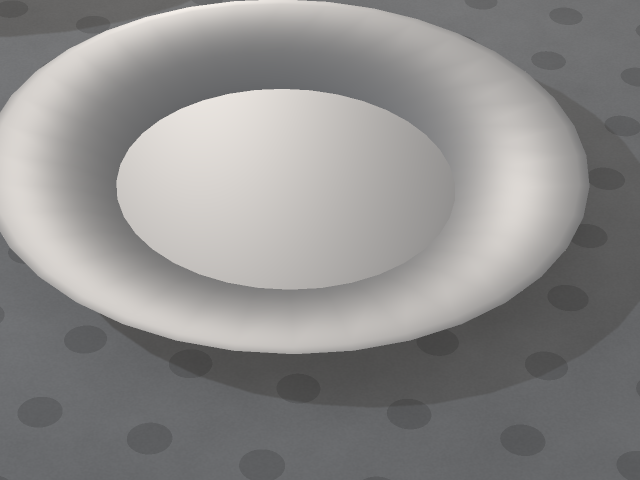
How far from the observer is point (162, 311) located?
0.511 metres

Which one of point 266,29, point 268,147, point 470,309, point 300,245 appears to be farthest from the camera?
point 266,29

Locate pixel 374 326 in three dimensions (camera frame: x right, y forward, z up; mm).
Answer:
(15, 509, -24)

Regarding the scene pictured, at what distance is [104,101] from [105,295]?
0.101m

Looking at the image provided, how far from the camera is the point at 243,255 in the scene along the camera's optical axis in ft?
1.792

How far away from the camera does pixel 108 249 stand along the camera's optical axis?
21.13 inches

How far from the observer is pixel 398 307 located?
1.697ft

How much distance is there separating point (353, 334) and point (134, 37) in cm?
16.5

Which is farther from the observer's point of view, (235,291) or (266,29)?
(266,29)

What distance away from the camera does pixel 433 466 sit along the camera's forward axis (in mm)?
486

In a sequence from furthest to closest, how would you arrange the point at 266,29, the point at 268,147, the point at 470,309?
the point at 266,29 > the point at 268,147 > the point at 470,309

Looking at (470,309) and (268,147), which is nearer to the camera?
(470,309)

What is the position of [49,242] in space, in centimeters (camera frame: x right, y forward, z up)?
(-7.7, 53.4, -0.1)

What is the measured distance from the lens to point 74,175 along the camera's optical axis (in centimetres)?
56.6

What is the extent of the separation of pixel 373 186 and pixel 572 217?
0.211 ft

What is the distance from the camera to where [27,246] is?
0.530 m

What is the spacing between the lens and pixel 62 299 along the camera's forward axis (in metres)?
0.534

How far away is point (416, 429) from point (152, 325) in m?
0.076

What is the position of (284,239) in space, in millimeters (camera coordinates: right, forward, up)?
(-11, 553, 0)

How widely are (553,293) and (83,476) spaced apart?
15.1 cm

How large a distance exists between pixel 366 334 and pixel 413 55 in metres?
0.146

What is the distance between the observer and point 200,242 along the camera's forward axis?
1.806 ft

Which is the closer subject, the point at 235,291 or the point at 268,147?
the point at 235,291
